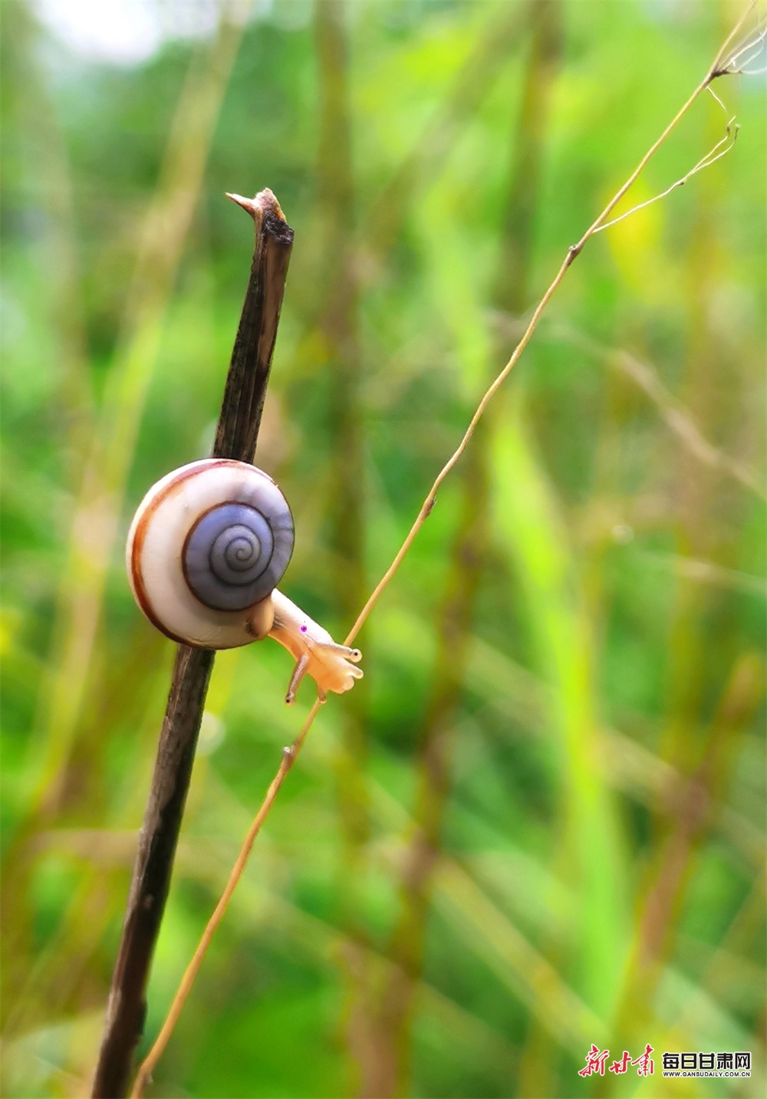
The camera's distance to the snail shell at (211, 553) is greater than its distance to the dark brown stem at (192, 665) by 1.1 inches.
The scene depth at the thin twig at (400, 556) is 3.9 inches.
Point (264, 506) appears at a camera distance of 4.9 inches.
The estimated depth of point (205, 569) from the camera is 5.0 inches.
The distance from the camera to point (591, 860) is 7.3 inches.
Along the camera's viewing axis, point (164, 822) is 4.0 inches out.
